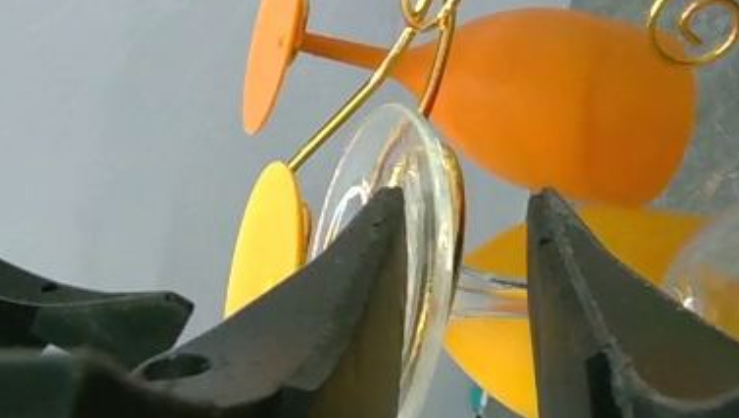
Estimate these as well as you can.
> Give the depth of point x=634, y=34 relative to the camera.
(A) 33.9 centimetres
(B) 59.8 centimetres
A
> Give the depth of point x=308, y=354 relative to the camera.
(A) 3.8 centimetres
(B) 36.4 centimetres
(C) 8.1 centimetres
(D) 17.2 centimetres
C
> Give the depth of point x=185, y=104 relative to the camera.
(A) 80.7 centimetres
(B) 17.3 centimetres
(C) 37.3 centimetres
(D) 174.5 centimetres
A
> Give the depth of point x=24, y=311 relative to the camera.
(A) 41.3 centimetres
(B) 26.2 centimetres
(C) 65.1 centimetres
A
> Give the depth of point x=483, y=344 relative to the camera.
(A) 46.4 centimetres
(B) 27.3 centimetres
B
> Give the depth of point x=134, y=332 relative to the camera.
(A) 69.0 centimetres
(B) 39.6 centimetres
B
